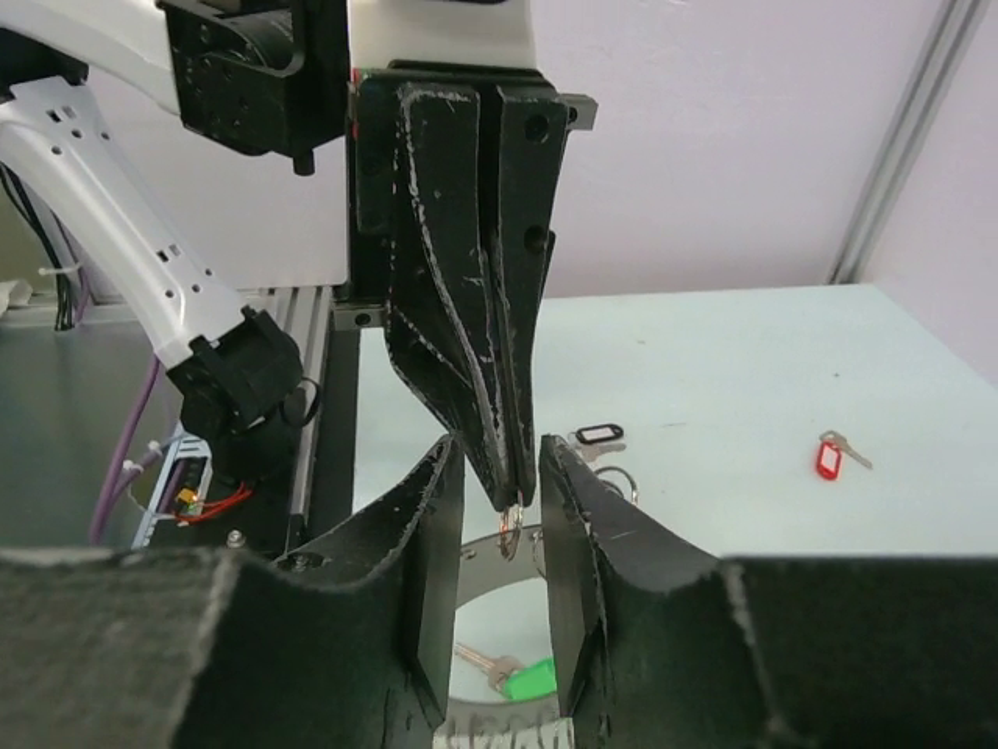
If the gripper moves 2.4 centimeters in the direction it points, is it still short of the green key, or not? -> no
How far do I shift left or right to line up with the green key? Round it. Reply in plain English. -> That's 2 centimeters to the right.
